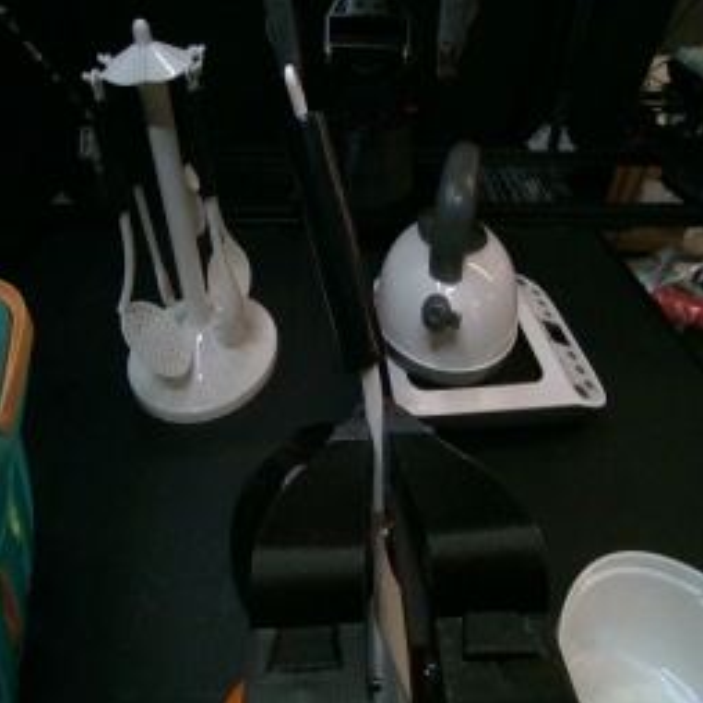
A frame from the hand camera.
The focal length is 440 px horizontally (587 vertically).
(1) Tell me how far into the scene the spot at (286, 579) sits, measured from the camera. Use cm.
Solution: 7.1 centimeters.
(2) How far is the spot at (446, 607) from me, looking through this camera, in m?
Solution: 0.070 meters.
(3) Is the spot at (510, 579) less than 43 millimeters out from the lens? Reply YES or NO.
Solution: NO.
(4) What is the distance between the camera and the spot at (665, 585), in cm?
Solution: 22.2 centimeters.
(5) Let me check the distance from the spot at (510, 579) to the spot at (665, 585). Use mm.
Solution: 214 millimeters.
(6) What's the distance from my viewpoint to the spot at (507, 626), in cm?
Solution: 6.9 centimeters.
